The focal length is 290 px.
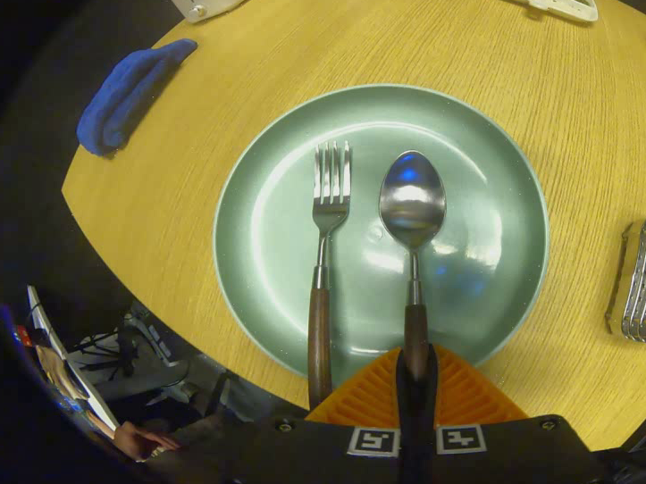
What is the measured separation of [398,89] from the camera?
0.543ft

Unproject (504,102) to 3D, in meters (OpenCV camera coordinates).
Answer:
(0.128, -0.125, 0.166)

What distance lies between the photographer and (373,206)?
181 millimetres

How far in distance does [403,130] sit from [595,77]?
0.211 meters

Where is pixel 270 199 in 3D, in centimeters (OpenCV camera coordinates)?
(-3.8, -3.3, 20.0)

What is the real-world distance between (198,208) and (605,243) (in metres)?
0.317

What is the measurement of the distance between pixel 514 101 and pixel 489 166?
81mm

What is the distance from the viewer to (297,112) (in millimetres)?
182

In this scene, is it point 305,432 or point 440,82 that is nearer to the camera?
point 305,432

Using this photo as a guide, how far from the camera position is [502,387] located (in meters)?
0.145

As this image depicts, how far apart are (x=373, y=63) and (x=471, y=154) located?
0.432 feet

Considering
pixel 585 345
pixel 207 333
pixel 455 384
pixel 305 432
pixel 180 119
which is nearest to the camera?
pixel 305 432

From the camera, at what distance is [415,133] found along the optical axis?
6.88 inches

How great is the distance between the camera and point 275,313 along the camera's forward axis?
185 millimetres

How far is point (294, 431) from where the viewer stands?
0.070m

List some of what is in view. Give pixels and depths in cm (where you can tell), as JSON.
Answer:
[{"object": "matching spoon", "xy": [413, 215], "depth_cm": 15.9}, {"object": "blue cloth", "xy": [131, 92]}, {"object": "round wooden table", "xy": [547, 89], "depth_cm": 15.4}, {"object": "pale green plate", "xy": [489, 188], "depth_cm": 15.6}, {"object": "fork", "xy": [331, 215], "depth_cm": 18.4}]

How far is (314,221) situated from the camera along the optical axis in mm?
185

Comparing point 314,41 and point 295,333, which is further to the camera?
point 314,41
